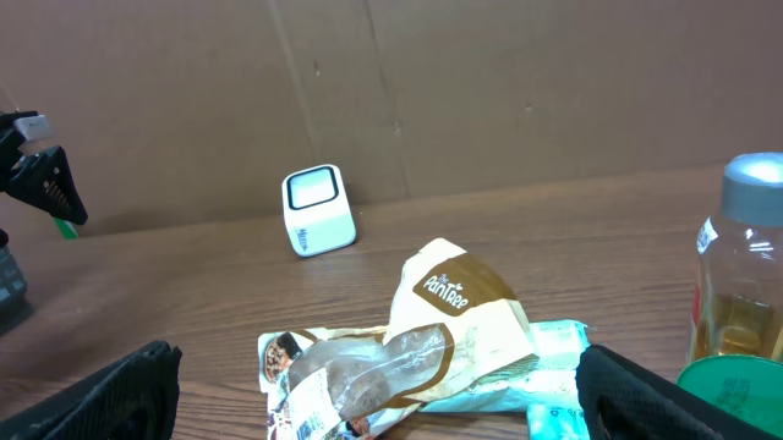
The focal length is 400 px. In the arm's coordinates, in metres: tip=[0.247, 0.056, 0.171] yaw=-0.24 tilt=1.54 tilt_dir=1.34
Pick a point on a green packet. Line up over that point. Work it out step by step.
Green packet: at (534, 380)
Where the gripper would land: below the picture
Gap right in the picture ≈ 0.063 m
Gap up in the picture ≈ 0.119 m
Picture right, in the arm's axes = (cos(yaw), sin(yaw)) = (cos(-0.24), sin(-0.24)) = (0.971, -0.238)
Picture up, in the arm's axes = (-sin(yaw), cos(yaw)) = (0.238, 0.971)
Move = gap right × picture right + gap up × picture up = 0.063 × (0.971, -0.238) + 0.119 × (0.238, 0.971) = (0.089, 0.101) m
Target = tip + move = (0.247, 0.056) + (0.089, 0.101) = (0.336, 0.157) m
Length of the move = √(0.089² + 0.101²) = 0.135 m
Already lined up (within 0.02 m)? 0.135 ≥ 0.02, so no
